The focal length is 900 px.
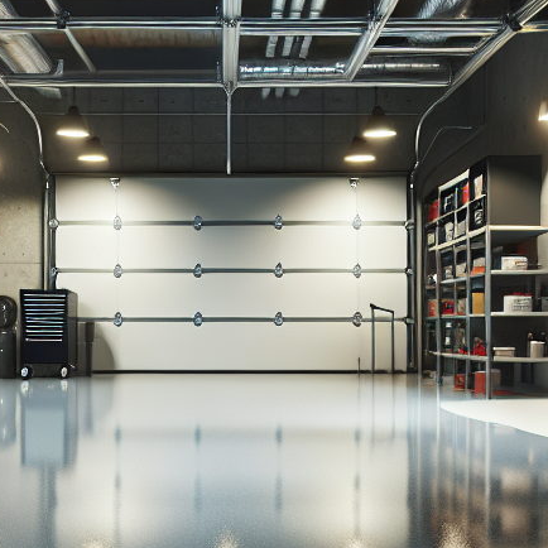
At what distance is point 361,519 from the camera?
2.99 metres

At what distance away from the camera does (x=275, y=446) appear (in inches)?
193

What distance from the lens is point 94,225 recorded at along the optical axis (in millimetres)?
13035

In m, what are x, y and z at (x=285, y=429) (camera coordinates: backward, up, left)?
(-5.76, -1.01, -0.08)

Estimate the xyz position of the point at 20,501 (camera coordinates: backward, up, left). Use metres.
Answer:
(-3.24, -0.85, 0.95)

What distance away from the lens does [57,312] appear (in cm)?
1186

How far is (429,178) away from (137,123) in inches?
168

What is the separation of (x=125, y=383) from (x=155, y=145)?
384 cm

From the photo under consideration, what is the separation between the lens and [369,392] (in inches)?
379

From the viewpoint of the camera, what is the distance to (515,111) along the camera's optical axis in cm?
1027

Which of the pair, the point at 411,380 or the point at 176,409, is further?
the point at 411,380

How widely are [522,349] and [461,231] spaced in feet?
5.47

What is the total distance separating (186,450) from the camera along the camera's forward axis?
475cm

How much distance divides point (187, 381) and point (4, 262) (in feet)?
11.4

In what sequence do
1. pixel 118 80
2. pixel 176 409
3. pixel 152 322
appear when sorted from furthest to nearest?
pixel 152 322 > pixel 118 80 > pixel 176 409

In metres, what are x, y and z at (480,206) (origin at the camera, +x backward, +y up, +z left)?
(-9.69, 0.68, -2.15)

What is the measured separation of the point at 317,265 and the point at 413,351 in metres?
1.92

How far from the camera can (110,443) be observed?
16.4 feet

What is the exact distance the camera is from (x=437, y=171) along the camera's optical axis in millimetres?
12468

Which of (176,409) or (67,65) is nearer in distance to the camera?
(176,409)

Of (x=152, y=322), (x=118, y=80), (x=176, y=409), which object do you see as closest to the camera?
(x=176, y=409)

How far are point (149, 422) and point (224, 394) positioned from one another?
9.49 feet
